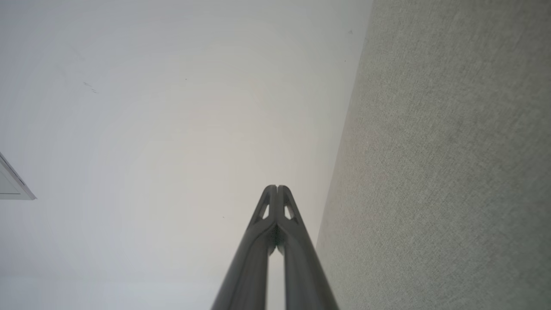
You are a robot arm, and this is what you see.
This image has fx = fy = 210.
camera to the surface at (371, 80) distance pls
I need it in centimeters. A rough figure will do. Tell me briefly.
About 27 cm.

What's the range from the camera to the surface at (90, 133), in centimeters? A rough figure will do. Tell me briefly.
60 cm, roughly.

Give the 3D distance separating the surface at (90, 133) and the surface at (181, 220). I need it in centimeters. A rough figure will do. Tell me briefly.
Roughly 40 cm.

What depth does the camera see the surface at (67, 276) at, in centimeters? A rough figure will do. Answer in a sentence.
I'd say 81 cm.

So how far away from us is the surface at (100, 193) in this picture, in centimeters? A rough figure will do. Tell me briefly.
Depth: 70 cm.

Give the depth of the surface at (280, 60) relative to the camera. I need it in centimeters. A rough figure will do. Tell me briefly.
About 55 cm.

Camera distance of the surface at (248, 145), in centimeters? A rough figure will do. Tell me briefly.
67 cm or so.

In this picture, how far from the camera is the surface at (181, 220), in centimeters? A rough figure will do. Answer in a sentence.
The surface at (181, 220) sits about 78 cm away.

